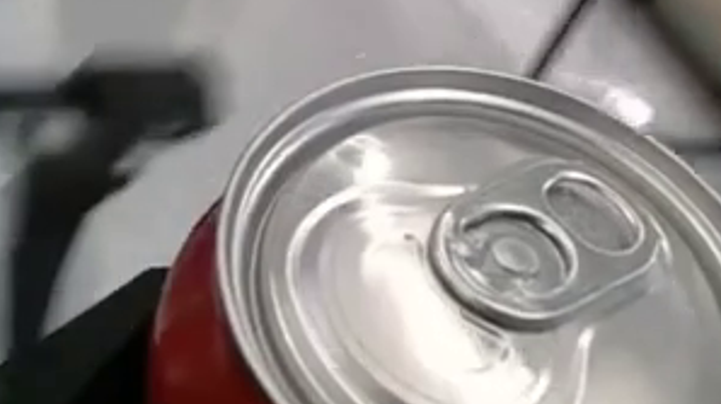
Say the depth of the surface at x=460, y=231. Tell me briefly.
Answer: From where the picture was taken, the surface at x=460, y=231 is about 7.8 centimeters away.
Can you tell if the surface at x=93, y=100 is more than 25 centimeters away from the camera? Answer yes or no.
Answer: no
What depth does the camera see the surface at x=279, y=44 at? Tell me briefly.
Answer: The surface at x=279, y=44 is at a depth of 42.6 centimeters.
